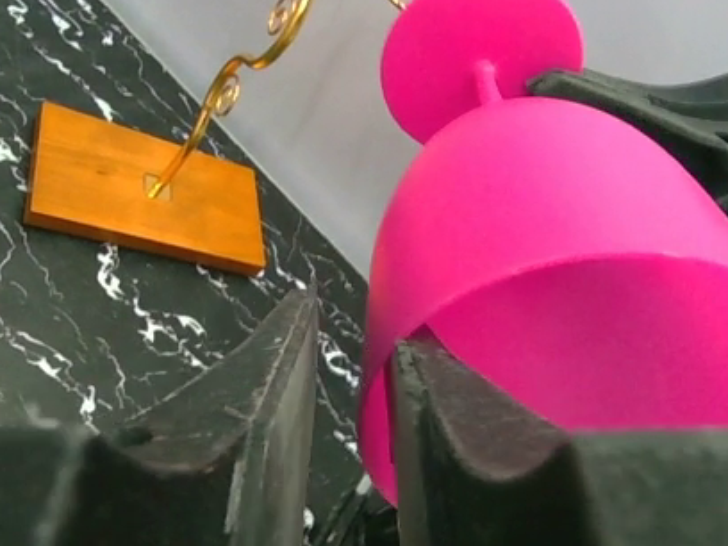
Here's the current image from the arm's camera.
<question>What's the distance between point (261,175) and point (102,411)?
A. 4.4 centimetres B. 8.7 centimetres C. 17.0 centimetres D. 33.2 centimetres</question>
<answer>D</answer>
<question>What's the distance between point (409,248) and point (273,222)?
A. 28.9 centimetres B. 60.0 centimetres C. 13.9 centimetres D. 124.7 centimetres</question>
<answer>B</answer>
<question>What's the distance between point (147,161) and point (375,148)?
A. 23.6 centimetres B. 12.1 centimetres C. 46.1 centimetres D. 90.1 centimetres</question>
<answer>A</answer>
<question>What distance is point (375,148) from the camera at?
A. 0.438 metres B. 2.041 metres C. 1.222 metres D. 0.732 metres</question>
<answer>D</answer>
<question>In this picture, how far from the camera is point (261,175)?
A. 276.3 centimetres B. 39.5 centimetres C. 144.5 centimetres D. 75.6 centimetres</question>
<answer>D</answer>
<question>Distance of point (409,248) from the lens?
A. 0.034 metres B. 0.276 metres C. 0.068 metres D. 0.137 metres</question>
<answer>D</answer>
